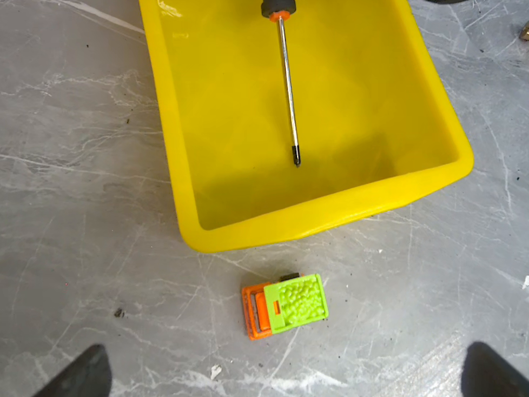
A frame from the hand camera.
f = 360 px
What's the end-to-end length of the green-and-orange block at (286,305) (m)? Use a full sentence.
Based on the photo, the length of the green-and-orange block at (286,305) is estimated at 0.05 m.

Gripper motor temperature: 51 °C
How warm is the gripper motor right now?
51 °C

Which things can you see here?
I can see a yellow bin, a screwdriver and a small orange and green toy.

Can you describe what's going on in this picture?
A yellow bin with a screwdriver inside sits on a grey marbled surface. Just outside the bin is a small orange and lime-green toy that looks like a truck. Dark, blurry shapes show at the bottom corners, probably the gripper's fingers.

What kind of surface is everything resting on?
A grey marble-patterned surface

